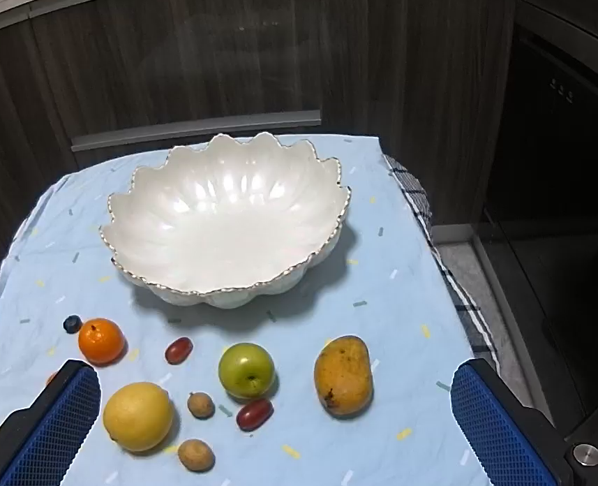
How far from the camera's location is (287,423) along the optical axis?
0.33m

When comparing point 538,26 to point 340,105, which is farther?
point 340,105

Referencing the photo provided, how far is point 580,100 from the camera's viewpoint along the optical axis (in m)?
0.54

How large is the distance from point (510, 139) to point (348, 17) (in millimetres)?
414

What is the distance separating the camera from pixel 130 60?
30.13 inches

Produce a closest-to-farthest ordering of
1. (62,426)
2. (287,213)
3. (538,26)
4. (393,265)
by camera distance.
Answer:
(62,426), (393,265), (287,213), (538,26)

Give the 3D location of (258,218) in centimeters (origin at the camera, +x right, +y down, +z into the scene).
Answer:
(-5.0, -3.1, 53.3)

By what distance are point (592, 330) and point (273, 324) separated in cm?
53.1

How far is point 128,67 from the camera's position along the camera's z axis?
2.545 ft

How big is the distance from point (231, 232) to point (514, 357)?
0.71m

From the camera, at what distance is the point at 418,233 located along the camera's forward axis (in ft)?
1.59

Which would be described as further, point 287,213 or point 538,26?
point 538,26

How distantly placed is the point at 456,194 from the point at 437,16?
45.0cm

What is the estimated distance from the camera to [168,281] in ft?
1.49

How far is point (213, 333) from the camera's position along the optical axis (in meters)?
0.41

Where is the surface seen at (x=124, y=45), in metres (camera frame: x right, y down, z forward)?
(-0.343, -0.394, 0.744)

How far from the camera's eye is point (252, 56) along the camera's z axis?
0.78m

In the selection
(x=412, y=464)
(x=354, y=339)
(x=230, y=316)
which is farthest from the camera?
(x=230, y=316)

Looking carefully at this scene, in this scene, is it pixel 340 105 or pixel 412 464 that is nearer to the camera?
pixel 412 464

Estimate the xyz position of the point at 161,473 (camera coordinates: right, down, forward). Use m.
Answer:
(-0.108, 0.186, 0.298)

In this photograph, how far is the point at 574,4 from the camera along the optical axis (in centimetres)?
48.2

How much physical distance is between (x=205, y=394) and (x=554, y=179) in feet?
2.19

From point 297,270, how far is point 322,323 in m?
0.07
